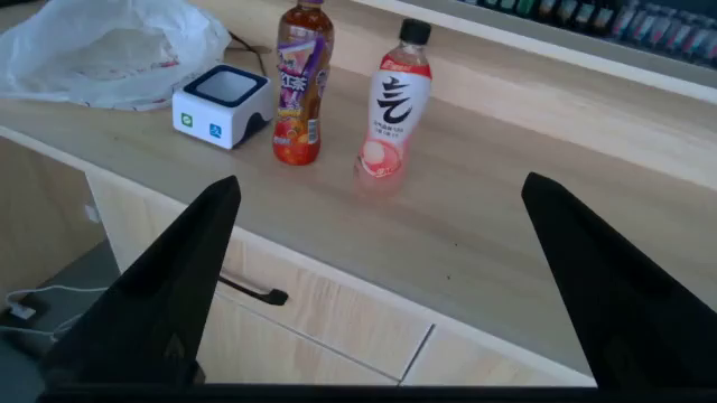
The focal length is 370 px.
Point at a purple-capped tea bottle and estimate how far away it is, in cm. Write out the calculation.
Location: (300, 90)
Opposite edges: (280, 81), (326, 83)
Apparent span = √((326 − 280)² + (83 − 81)²) = 46 px
True span ≈ 5.4 cm
Depth = focal length × true span ÷ apparent span = 370 × 5.4 ÷ 46 = 43.4 cm
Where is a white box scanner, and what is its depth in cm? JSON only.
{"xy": [222, 105], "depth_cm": 48.0}
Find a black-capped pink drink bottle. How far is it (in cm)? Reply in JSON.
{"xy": [390, 106], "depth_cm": 39.0}
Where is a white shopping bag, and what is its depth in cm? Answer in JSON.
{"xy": [106, 50], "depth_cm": 65.9}
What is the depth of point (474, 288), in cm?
40.4
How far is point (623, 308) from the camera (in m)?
0.079
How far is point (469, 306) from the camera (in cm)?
38.6
